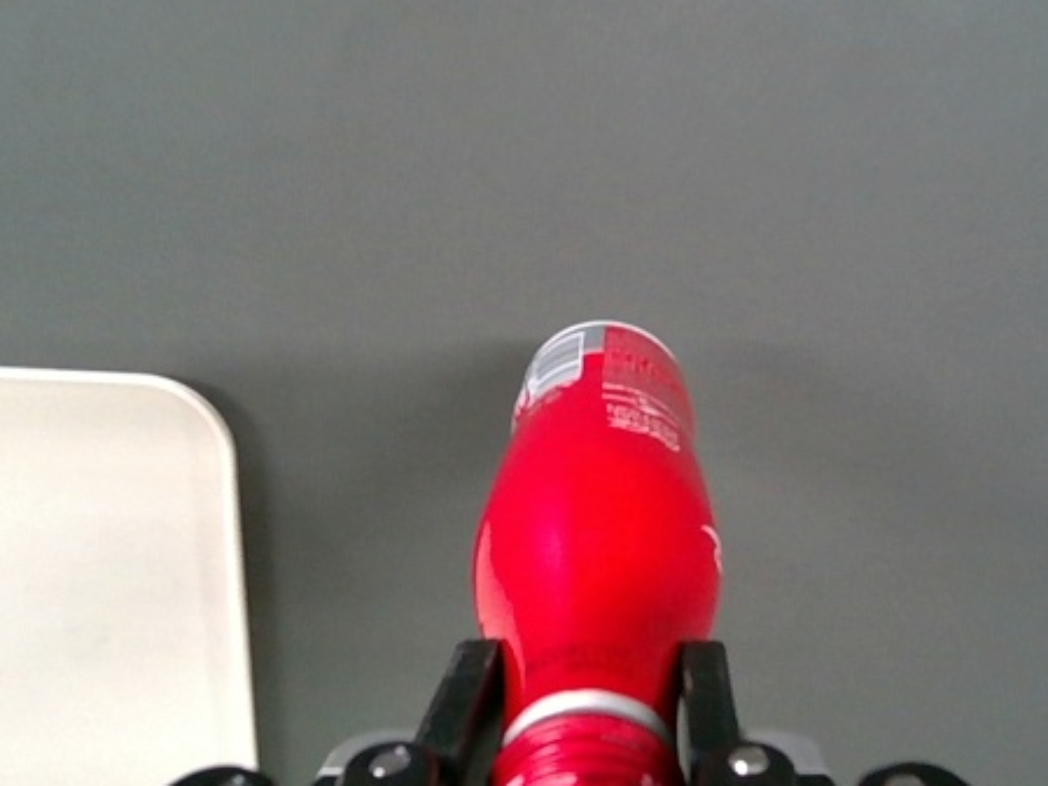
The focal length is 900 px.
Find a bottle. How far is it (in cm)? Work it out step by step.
Location: (596, 542)
Edges: (484, 630), (708, 630)
Size in the image = 708 − 484 = 224 px
Physical size ≈ 4.1 cm
Distance = focal length × physical size / size in the image = 900 × 4.1 / 224 = 16.5 cm
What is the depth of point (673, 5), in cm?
34.2
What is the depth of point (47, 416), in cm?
36.5
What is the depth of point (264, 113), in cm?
33.8
